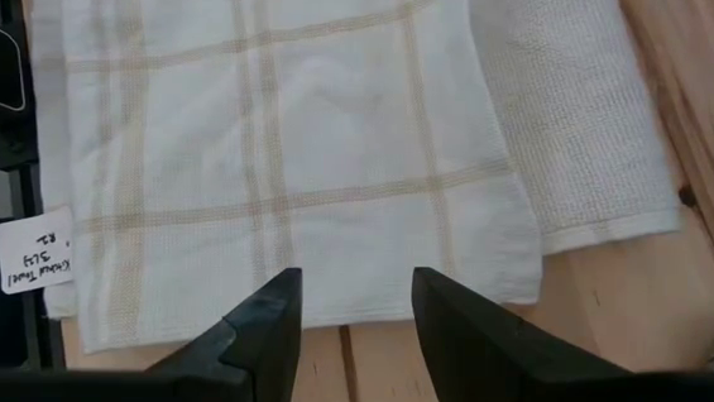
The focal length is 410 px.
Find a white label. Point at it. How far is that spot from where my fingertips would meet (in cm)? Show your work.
Where the fingertips would meet: at (362, 287), depth ~ 10.9 cm
White label: at (33, 250), depth ~ 20.3 cm
Ahead = object depth - fingertip depth = 20.3 - 10.9 = 9.4 cm
Right of the fingertips ~ -15.5 cm
Down from the fingertips ~ -0.2 cm
Straight-line distance = sqrt(ahead**2 + right**2 + down**2) = sqrt(9.4**2 + (-15.5)**2 + (-0.2)**2) = 18.1 cm
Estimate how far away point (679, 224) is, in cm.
16.1
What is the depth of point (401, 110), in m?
0.185
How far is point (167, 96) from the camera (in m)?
0.204
